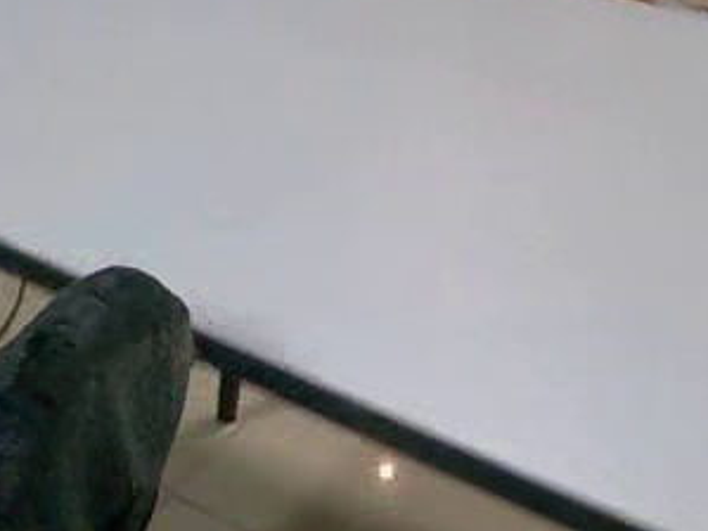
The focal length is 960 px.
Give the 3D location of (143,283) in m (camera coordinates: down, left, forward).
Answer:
(0.002, 0.021, 0.099)

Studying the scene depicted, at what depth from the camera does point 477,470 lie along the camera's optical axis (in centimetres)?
29.8

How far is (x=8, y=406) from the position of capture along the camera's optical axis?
72mm

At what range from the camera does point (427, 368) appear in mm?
330

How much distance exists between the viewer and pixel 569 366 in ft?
1.108

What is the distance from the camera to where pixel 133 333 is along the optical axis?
91 millimetres

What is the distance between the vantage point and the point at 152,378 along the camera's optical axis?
95mm

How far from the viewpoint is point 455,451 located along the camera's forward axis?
0.300 meters

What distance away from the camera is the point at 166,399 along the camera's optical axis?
0.325 feet

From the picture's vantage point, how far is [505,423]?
1.011 feet
